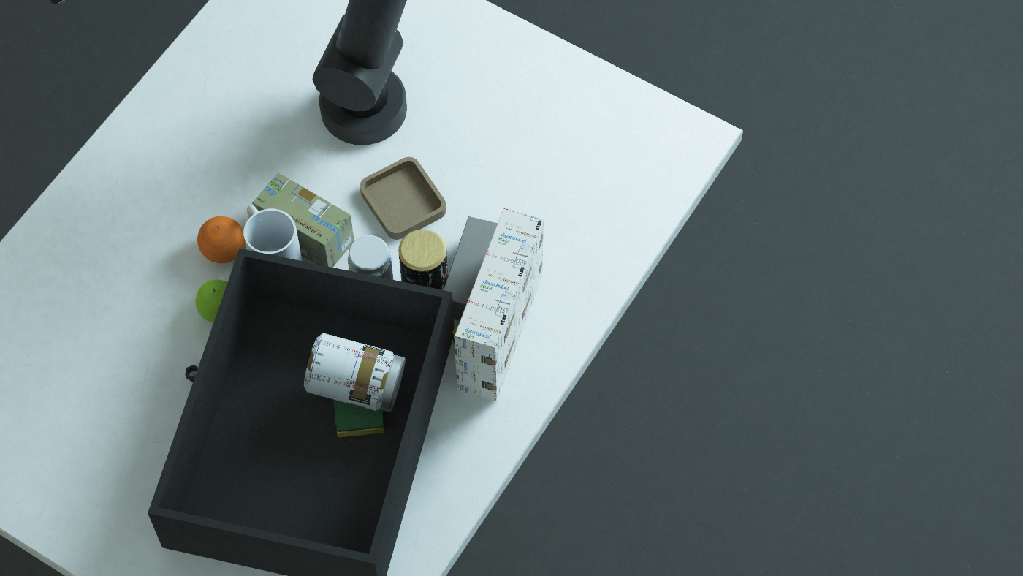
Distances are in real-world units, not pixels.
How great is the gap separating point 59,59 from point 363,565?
1.956m

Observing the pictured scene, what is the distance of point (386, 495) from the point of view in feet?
8.422

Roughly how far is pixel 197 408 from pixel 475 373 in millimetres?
373

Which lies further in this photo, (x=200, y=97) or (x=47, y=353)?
(x=200, y=97)

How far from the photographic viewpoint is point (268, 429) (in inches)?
107.89

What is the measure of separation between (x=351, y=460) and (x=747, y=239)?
4.707ft

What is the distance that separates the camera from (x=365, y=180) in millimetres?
2914

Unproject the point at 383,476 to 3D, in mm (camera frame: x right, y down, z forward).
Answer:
(-172, 254, 2707)

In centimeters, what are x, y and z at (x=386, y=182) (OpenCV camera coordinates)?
(-18.3, -15.4, 293.1)

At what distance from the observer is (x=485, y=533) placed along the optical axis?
364.0cm

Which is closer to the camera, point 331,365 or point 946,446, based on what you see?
point 331,365

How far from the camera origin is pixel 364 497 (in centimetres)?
269.2

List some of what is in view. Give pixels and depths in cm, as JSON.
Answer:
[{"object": "jar", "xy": [354, 373], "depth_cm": 266.4}]

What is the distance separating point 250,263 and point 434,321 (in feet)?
0.870

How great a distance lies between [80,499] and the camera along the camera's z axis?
269.4cm

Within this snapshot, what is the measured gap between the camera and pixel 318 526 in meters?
2.672

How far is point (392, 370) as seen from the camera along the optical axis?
267.0cm

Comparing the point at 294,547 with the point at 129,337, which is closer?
the point at 294,547
